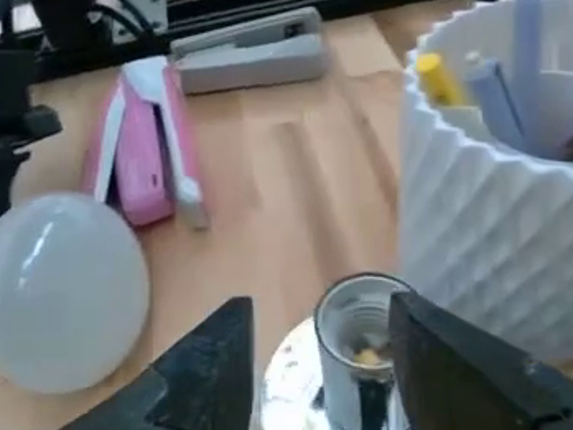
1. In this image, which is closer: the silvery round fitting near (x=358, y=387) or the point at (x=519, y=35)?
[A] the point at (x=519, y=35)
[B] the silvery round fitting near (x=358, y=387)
[B] the silvery round fitting near (x=358, y=387)
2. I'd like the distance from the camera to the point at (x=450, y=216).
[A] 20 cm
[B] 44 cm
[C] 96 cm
[A] 20 cm
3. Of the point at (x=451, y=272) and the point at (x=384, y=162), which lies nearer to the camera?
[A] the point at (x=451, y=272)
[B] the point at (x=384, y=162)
[A] the point at (x=451, y=272)
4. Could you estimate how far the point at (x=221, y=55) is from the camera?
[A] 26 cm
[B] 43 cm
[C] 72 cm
[B] 43 cm
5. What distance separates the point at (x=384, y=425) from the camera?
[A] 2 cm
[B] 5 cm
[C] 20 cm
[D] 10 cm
[C] 20 cm
